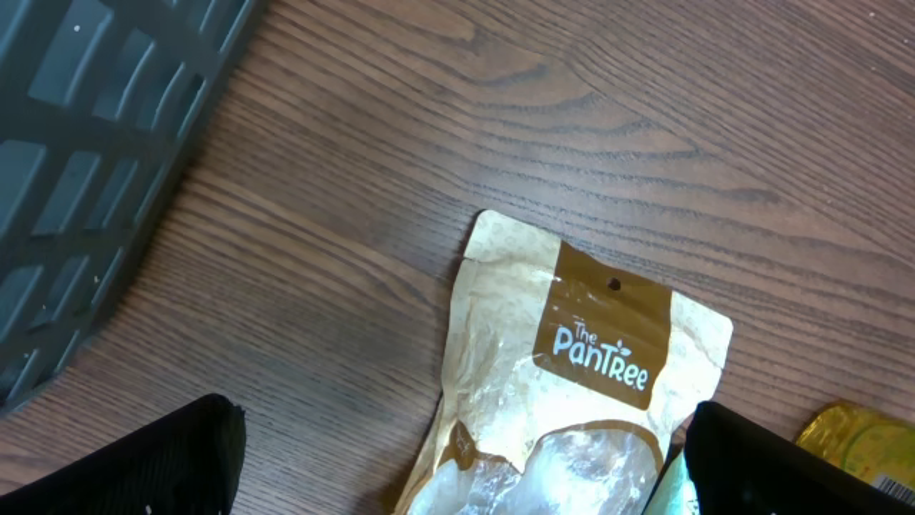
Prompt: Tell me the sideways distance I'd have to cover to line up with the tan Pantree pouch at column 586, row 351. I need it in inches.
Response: Right: 2.4 in.

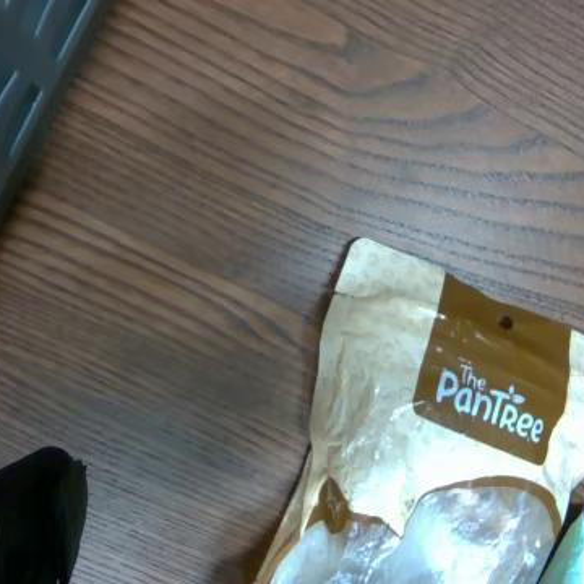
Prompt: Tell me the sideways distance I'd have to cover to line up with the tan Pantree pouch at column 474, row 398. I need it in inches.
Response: Right: 2.4 in.

